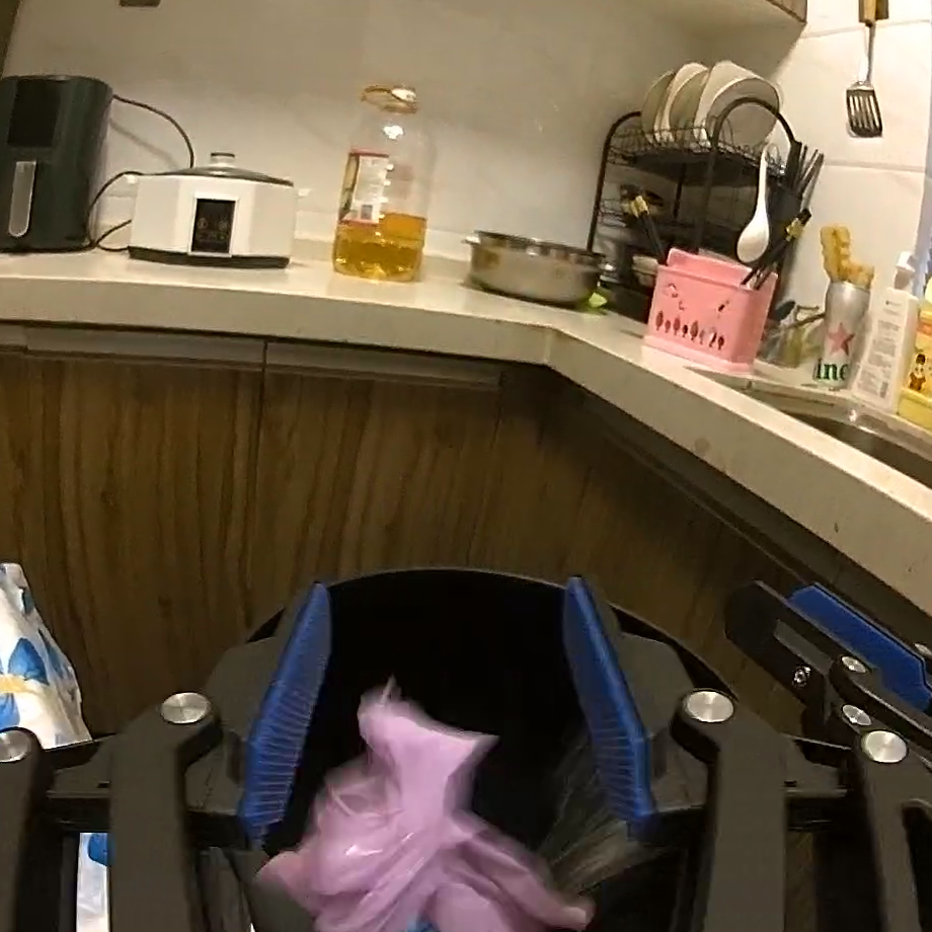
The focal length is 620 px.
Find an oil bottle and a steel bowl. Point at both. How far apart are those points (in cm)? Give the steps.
Oil bottle: pixel (383, 191), depth ~ 95.0 cm
Steel bowl: pixel (533, 267), depth ~ 105.8 cm
Gap across the image ~ 27.5 cm
Depth gap = 105.8 - 95.0 = 10.8 cm
Straight-line distance = sqrt(gap across the image**2 + depth gap**2) = sqrt(27.5**2 + 10.8**2) = 29.5 cm
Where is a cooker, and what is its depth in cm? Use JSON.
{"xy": [209, 217], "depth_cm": 79.6}
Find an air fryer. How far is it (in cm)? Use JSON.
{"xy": [36, 166], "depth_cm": 73.2}
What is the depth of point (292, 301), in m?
0.648
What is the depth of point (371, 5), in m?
1.010
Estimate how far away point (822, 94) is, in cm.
90.2
